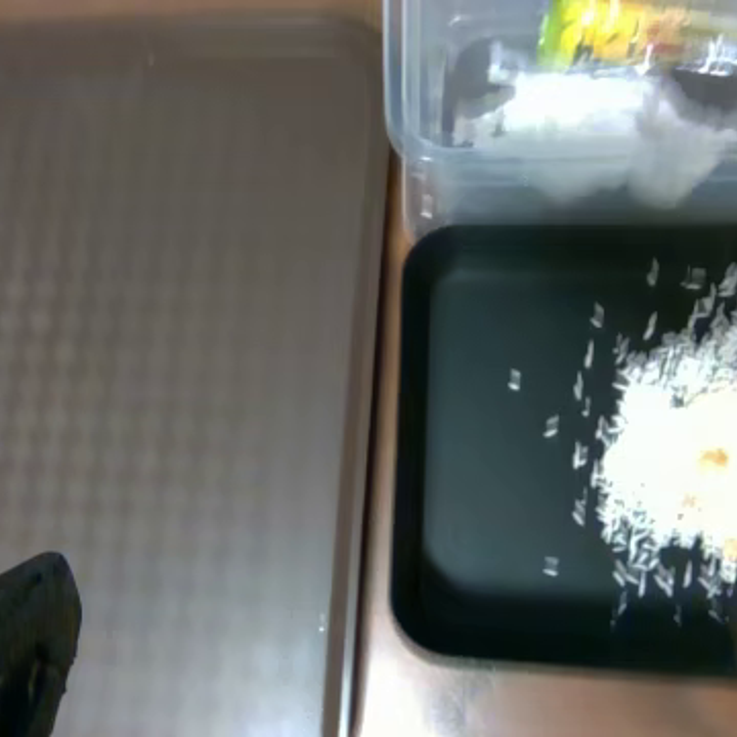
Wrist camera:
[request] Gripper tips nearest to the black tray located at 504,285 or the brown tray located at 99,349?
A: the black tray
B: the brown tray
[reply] A
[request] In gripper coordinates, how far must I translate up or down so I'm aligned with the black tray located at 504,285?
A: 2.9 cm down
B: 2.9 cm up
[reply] A
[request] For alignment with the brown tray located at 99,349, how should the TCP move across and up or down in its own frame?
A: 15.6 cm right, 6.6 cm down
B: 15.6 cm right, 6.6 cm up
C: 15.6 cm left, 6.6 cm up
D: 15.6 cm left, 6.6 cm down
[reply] D
